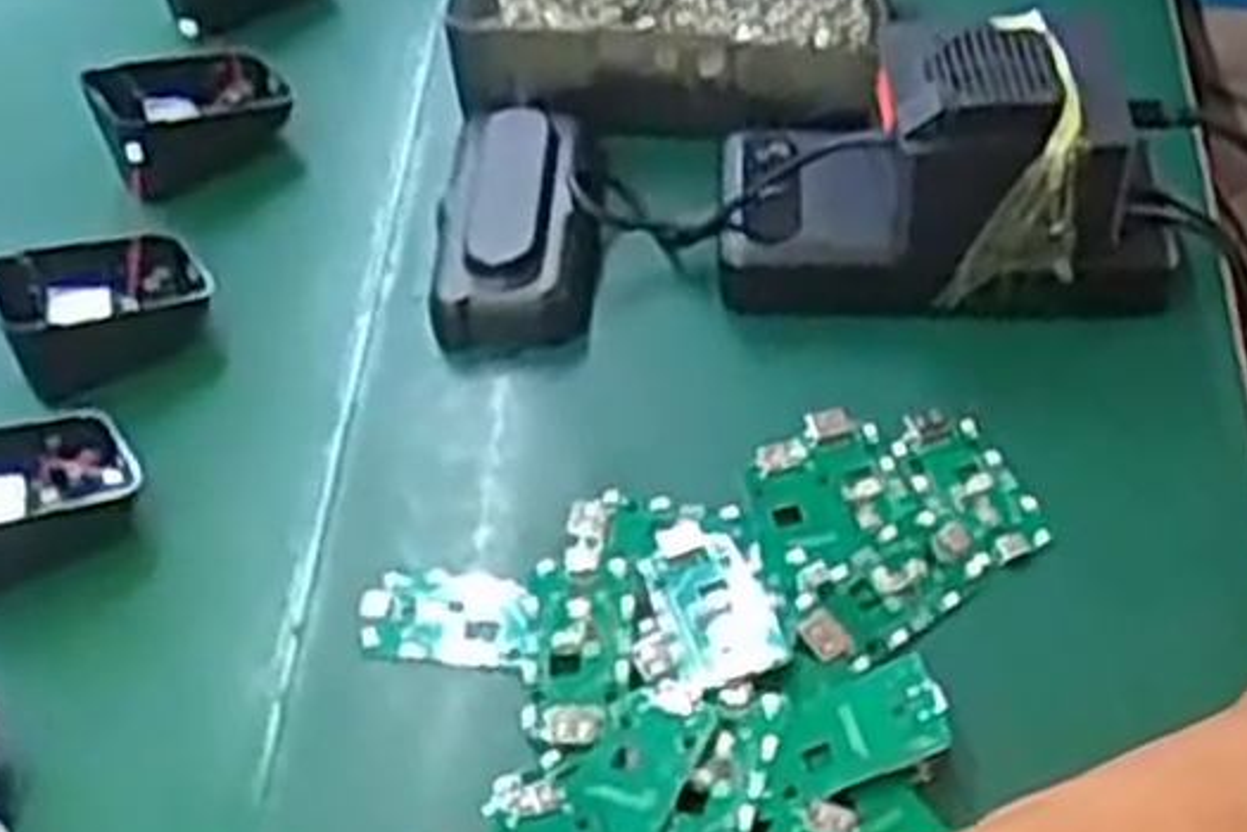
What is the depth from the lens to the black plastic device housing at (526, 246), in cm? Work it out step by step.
Edge pixels: (532, 106), (503, 356)
Real size across the view ≈ 8.7 cm
Apparent size = √((532 - 503)² + (356 - 106)²) = 252 px
Focal length ≈ 1790 px
Depth = focal length · real size / apparent size = 1790 · 8.7 / 252 = 61.8 cm
